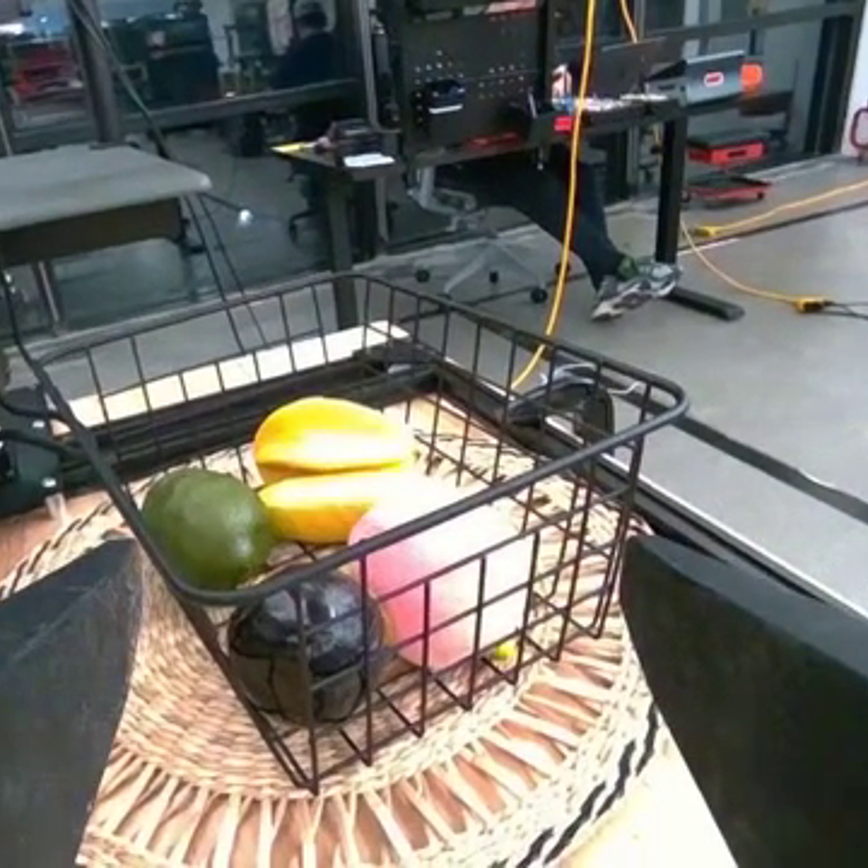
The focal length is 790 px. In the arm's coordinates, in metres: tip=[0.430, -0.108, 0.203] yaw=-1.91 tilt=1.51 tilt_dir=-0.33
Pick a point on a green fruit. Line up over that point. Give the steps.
Green fruit: at (203, 524)
Where the gripper would land: below the image
Offset right in the image: about -0.085 m
Offset up in the image: about 0.250 m
Image right, in the arm's axes = (cos(yaw), sin(yaw)) = (cos(-1.91), sin(-1.91)) = (-0.333, -0.943)
Image up, in the arm's axes = (-sin(yaw), cos(yaw)) = (0.943, -0.333)
Move = offset right * image right + offset up * image up = -0.085 * (-0.333, -0.943) + 0.250 * (0.943, -0.333) = (0.264, -0.003) m
Target = tip + move = (0.430, -0.108) + (0.264, -0.003) = (0.694, -0.111) m
Distance to move = sqrt(0.264^2 + (-0.003)^2) = 0.264 m
Lined up already (within 0.02 m)? 0.264 >= 0.02, so no
